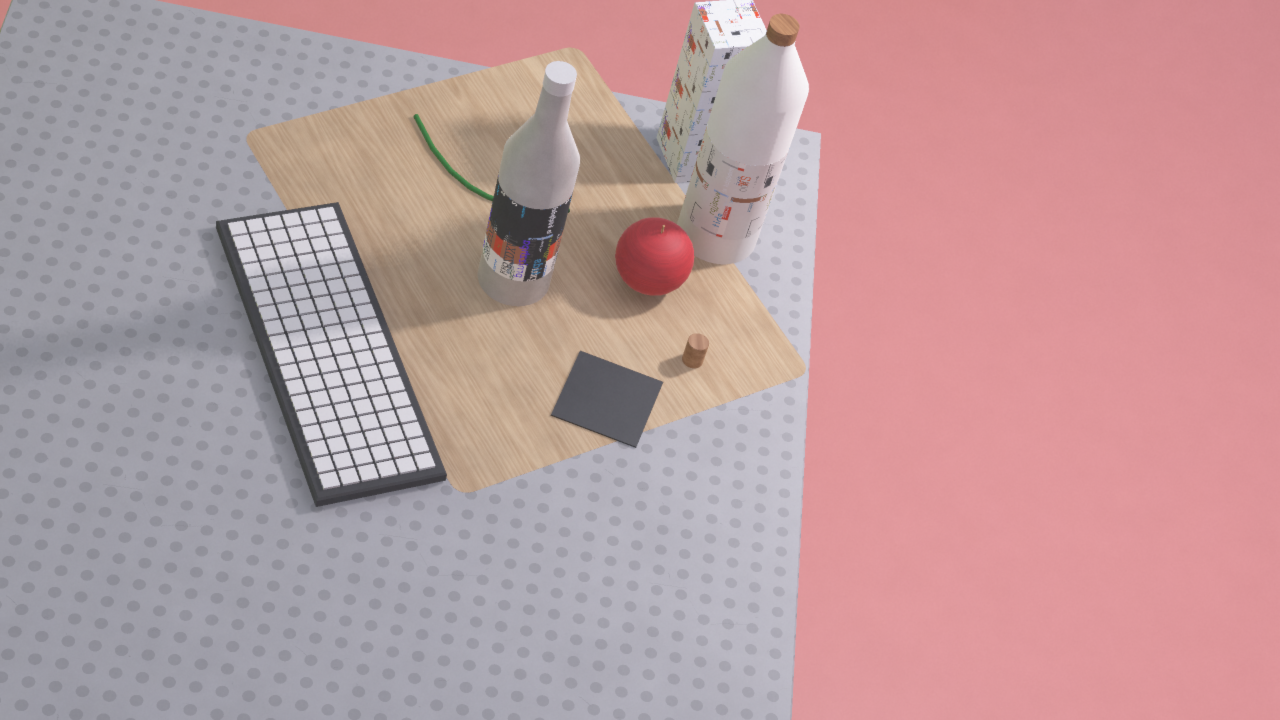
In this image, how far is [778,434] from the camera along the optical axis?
2.388 metres

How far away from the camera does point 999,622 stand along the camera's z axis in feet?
10.753

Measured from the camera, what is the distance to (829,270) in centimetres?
363.2

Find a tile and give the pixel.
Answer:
(607, 399)

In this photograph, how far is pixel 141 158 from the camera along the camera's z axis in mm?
2455

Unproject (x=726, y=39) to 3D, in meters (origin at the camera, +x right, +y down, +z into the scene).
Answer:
(0.089, -0.331, 2.434)

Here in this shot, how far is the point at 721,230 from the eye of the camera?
8.127 ft

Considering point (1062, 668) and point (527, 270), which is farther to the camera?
point (1062, 668)

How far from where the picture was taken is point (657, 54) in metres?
3.860

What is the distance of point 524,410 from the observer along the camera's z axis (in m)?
2.345

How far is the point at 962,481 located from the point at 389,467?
1371 mm

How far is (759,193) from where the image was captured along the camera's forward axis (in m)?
2.439

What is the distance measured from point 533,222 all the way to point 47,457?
0.518 metres

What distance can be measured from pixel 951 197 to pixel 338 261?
5.290 ft

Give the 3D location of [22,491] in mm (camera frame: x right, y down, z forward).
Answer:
(-570, 121, 2175)

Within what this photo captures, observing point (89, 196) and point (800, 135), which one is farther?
point (800, 135)

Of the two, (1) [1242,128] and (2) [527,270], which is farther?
(1) [1242,128]

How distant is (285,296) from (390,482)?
24.2cm
